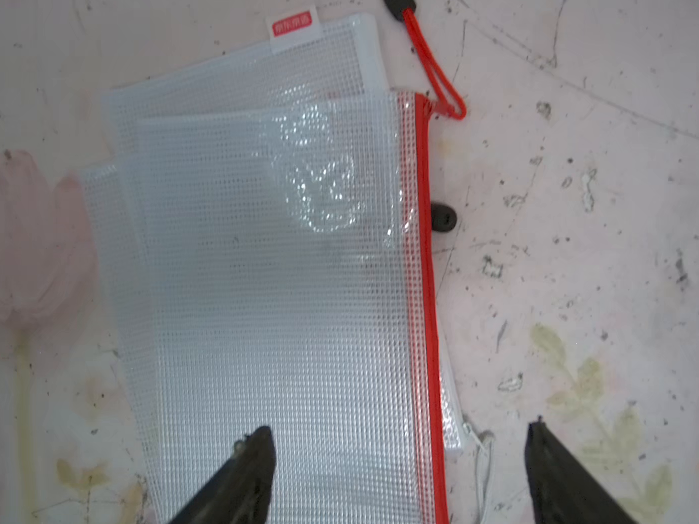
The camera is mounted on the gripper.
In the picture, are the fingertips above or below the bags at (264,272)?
The fingertips appear below the bags at (264,272) in the picture.
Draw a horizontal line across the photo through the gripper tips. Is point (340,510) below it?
Yes.
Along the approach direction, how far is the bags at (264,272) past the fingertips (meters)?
That'd be 0.108m.
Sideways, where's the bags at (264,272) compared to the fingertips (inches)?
About 3.1in to the left, I think.
